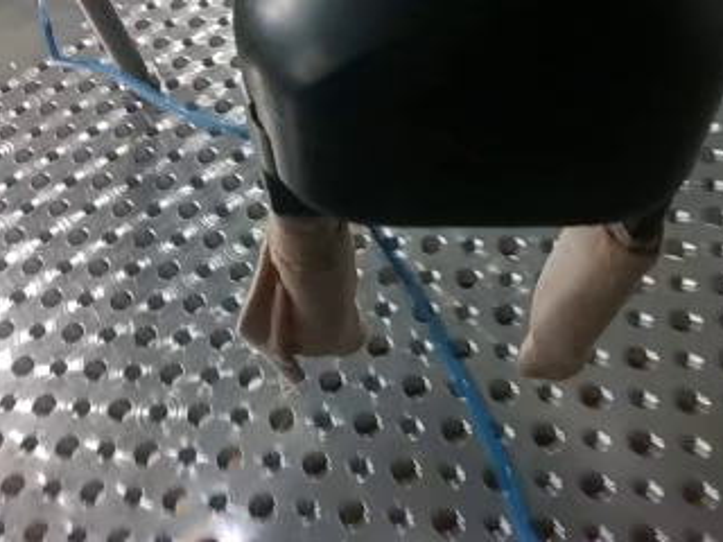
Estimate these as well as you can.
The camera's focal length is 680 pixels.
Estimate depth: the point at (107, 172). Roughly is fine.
300 millimeters
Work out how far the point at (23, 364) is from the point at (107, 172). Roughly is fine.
88 millimeters
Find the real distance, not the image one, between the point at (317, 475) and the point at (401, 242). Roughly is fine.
89 millimeters
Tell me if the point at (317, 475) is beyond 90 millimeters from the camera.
yes
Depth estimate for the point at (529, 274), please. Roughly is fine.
237 millimeters
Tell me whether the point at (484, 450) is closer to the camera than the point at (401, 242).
yes
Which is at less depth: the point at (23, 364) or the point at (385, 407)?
the point at (385, 407)
